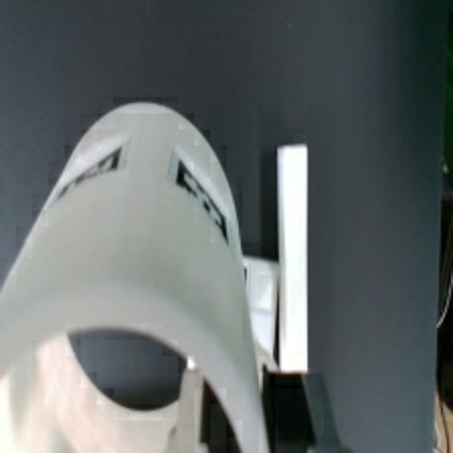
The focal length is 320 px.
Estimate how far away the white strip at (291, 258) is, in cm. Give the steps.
Real span ≈ 2.4 cm
Endpoints: (280, 258), (306, 258)
Span in the image = 306 - 280 = 26 px
Depth = focal length * real span / span in the image = 320 * 2.4 / 26 = 29.5 cm
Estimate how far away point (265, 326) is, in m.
0.281
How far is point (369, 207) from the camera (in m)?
0.328
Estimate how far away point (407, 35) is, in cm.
31.8
